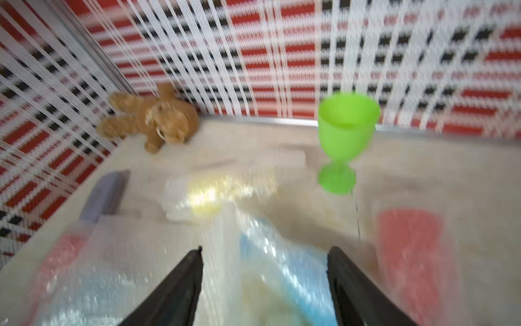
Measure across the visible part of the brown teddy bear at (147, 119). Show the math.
Physical span ≈ 30.0 cm
Opposite edges: (96, 129), (195, 111)
Span in the image = √((195 − 96)² + (129 − 111)²) = 101 px
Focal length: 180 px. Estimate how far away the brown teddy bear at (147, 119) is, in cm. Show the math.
Depth = focal length × physical span ÷ span in the image = 180 × 30.0 ÷ 101 = 53.5 cm
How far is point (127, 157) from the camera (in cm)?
59.8
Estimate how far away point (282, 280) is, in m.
0.246
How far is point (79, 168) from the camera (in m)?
0.592
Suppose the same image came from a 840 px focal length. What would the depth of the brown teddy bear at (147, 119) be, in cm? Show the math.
Depth = focal length × physical span ÷ span in the image = 840 × 30.0 ÷ 101 = 249.5 cm
